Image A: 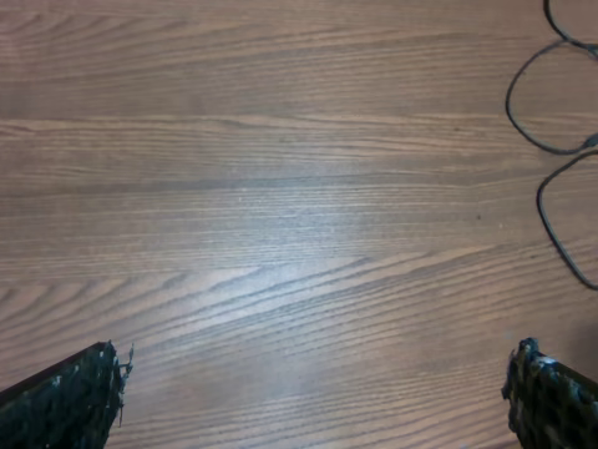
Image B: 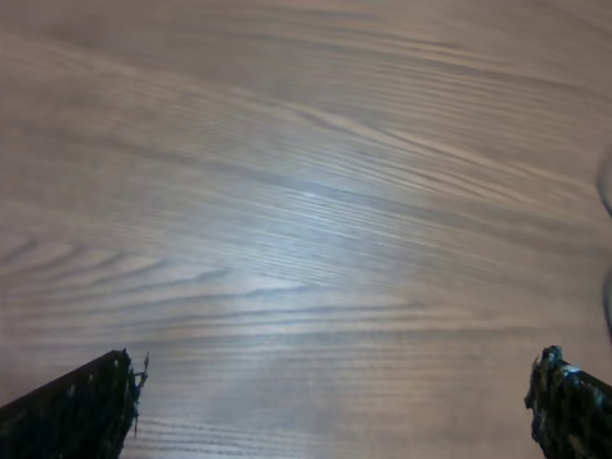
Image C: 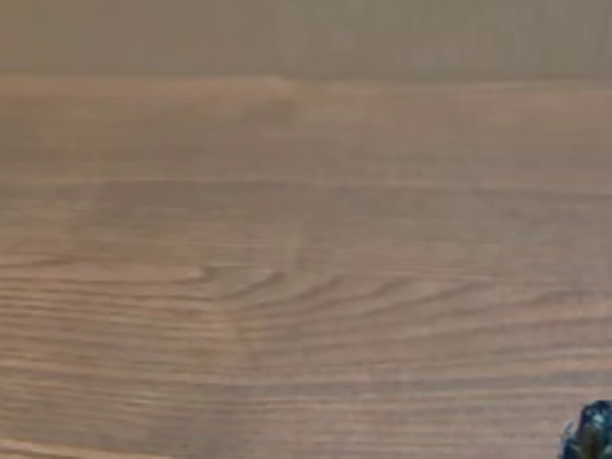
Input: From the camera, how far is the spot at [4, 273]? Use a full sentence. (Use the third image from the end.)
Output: The scene depth at the spot at [4, 273] is 35.9 cm.
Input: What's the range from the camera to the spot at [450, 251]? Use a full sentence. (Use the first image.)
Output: Along the camera's viewing axis, the spot at [450, 251] is 42.7 cm out.
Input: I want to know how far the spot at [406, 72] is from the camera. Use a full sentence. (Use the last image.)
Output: From where the picture was taken, the spot at [406, 72] is about 61.4 cm away.
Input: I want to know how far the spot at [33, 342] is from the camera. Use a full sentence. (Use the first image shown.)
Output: The spot at [33, 342] is at a depth of 34.8 cm.
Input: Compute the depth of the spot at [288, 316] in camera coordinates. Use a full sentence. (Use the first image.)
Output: Along the camera's viewing axis, the spot at [288, 316] is 38.4 cm out.
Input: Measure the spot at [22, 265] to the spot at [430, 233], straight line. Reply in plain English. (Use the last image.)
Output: Straight-line distance, the spot at [22, 265] to the spot at [430, 233]: 21.9 cm.
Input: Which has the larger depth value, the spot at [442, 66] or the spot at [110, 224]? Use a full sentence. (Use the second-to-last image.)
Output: Out of the spot at [442, 66] and the spot at [110, 224], the one further from the camera is the spot at [442, 66].
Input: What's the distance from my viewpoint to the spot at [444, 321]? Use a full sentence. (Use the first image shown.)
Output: The z-distance from the camera to the spot at [444, 321] is 40.5 cm.
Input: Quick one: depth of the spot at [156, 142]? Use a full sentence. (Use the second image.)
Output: Relative to the camera, the spot at [156, 142] sits at a depth of 36.0 cm.
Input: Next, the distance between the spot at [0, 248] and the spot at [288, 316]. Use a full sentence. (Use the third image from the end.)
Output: The vector from the spot at [0, 248] to the spot at [288, 316] has a length of 25.9 cm.
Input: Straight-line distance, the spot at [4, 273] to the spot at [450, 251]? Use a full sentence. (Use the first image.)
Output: Measured in 3D, the distance from the spot at [4, 273] to the spot at [450, 251] is 42.2 cm.
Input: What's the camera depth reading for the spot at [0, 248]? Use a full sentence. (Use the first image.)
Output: The estimated depth of the spot at [0, 248] from the camera is 36.3 cm.
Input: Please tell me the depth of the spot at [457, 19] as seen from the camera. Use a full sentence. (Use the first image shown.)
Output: The image puts the spot at [457, 19] at a depth of 51.9 cm.
